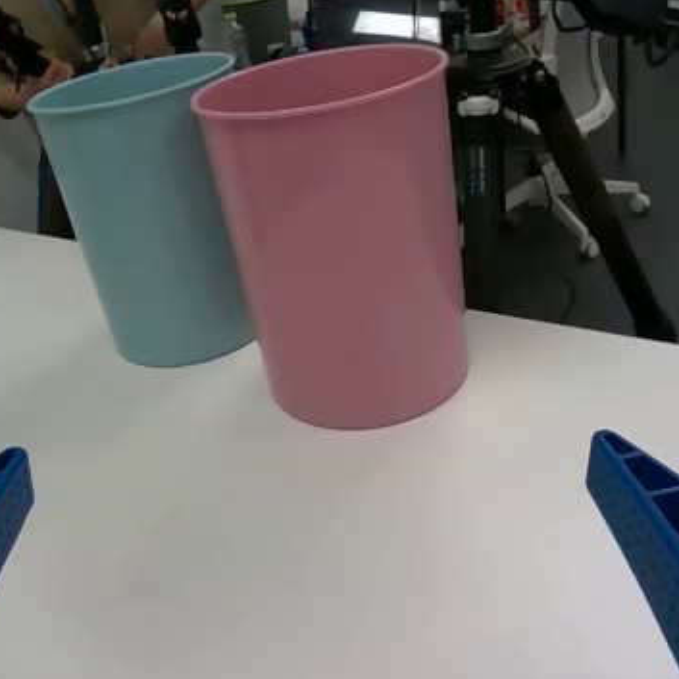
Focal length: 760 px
Is the pink bin at pixel (341, 210) skinnier than 6 cm?
no

Moving the pink bin at pixel (341, 210) horizontally to reach the light blue bin at pixel (131, 168): right or left?
left

